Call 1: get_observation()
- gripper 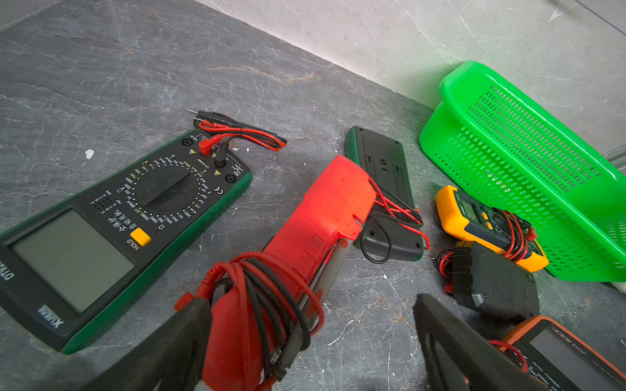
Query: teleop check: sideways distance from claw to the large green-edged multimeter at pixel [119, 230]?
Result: 142 mm left.
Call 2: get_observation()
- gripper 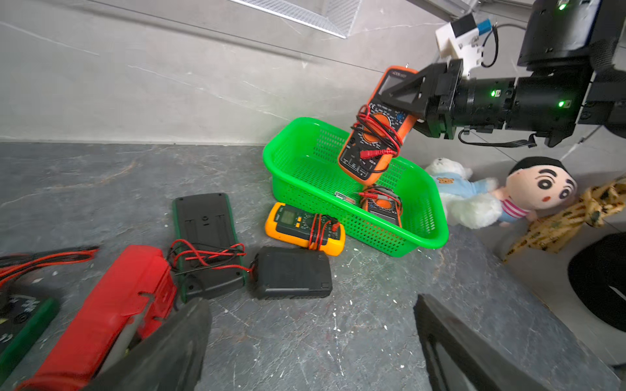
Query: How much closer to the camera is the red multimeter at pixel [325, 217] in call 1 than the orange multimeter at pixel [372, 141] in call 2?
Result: 183 mm.
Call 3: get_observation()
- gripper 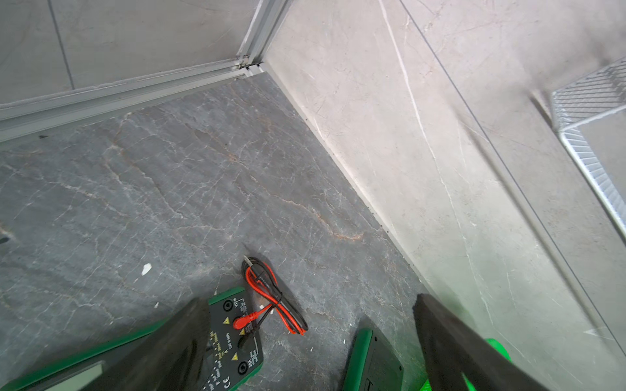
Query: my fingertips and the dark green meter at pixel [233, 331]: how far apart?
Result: ~171 mm.
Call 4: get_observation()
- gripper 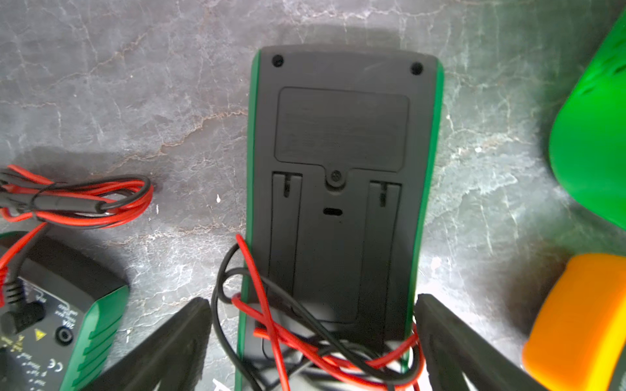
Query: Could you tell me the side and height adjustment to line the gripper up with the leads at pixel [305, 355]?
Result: 3 mm left; 12 mm down.
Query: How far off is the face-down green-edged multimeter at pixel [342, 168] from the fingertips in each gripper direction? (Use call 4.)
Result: 13 mm right; 52 mm up; 24 mm forward.
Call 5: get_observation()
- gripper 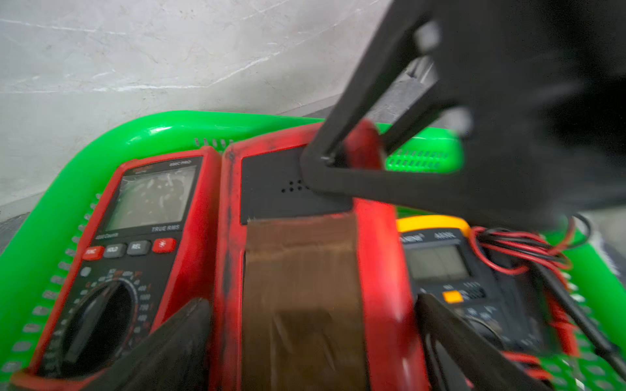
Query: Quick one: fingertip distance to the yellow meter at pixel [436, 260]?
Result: ~98 mm.
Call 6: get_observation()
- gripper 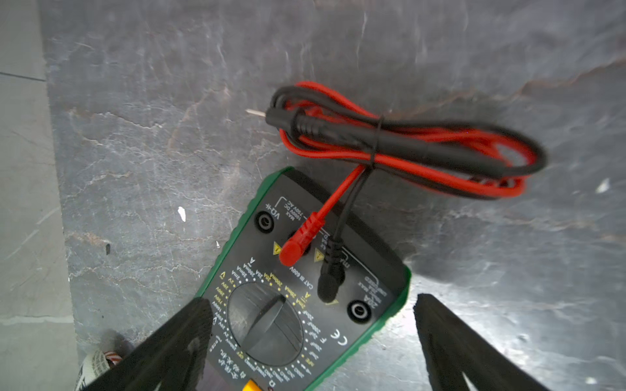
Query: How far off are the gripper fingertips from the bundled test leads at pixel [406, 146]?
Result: ~74 mm.
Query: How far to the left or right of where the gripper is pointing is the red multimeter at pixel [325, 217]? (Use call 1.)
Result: 10 mm right.
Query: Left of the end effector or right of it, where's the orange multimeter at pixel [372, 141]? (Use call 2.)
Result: Right.
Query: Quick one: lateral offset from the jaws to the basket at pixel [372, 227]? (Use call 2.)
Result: 110 mm right.
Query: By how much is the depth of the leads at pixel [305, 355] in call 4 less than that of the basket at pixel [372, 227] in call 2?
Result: 310 mm.
